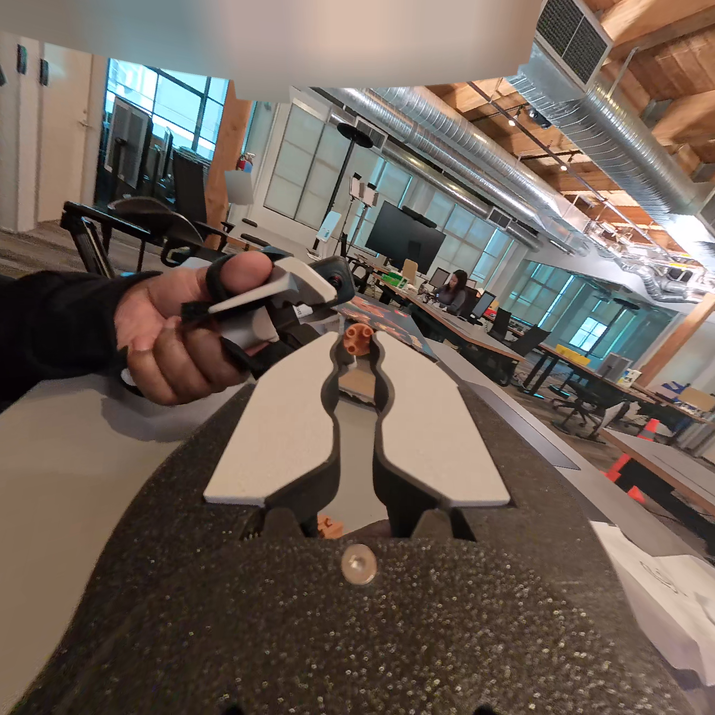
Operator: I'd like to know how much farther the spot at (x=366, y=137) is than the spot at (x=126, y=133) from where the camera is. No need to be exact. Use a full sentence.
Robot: Measured from the camera, the spot at (x=366, y=137) sits behind the spot at (x=126, y=133) by 6 ft.
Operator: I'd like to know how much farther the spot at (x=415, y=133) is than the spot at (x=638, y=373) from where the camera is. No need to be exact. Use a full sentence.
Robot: Measured from the camera, the spot at (x=415, y=133) sits behind the spot at (x=638, y=373) by 3 ft.
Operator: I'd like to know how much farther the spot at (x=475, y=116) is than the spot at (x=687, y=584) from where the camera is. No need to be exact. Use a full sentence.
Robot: Measured from the camera, the spot at (x=475, y=116) sits behind the spot at (x=687, y=584) by 13 ft.
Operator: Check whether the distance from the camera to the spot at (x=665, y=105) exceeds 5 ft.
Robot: yep
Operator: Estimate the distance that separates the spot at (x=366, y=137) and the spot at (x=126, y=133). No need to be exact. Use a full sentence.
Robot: The distance of the spot at (x=366, y=137) from the spot at (x=126, y=133) is about 8 ft.
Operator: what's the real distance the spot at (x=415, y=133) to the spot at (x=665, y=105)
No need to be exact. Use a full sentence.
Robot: The distance from the spot at (x=415, y=133) to the spot at (x=665, y=105) is 9 ft.
